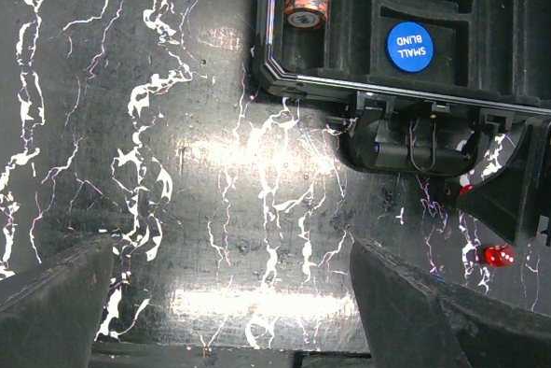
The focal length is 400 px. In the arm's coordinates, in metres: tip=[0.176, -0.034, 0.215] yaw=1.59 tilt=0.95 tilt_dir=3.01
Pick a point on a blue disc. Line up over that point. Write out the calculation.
Blue disc: at (409, 41)
Spot straight below the gripper: (184, 230)
Error right in the picture ≈ 0.210 m
Error up in the picture ≈ 0.180 m
Picture right, in the arm's axes = (cos(yaw), sin(yaw)) = (cos(1.59), sin(1.59)) = (-0.019, 1.000)
Picture up, in the arm's axes = (-sin(yaw), cos(yaw)) = (-1.000, -0.019)
Move = error right × picture right + error up × picture up = 0.210 × (-0.019, 1.000) + 0.180 × (-1.000, -0.019) = (-0.184, 0.207) m
New position = tip + move = (0.176, -0.034) + (-0.184, 0.207) = (-0.008, 0.173) m
Distance to move = √((-0.184)² + 0.207²) = 0.277 m
Already lined up (within 0.02 m)? 0.277 ≥ 0.02, so no
